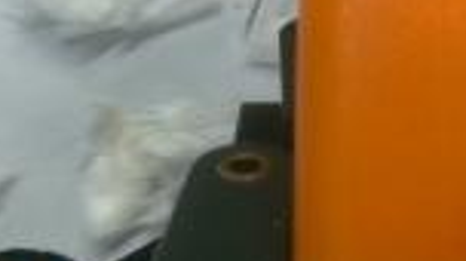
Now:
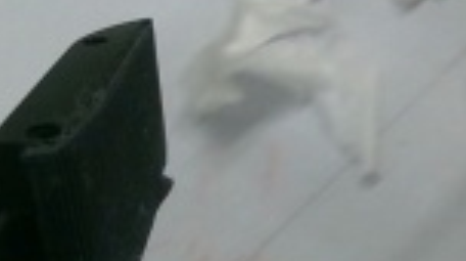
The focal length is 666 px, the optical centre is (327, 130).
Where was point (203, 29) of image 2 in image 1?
out of view
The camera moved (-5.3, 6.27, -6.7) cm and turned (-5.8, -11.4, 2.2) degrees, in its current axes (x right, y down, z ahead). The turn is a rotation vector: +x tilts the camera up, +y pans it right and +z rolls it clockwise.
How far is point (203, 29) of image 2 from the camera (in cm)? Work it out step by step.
In image 1: out of view, so can't triangulate
Depth by eye ≈ 25.7 cm
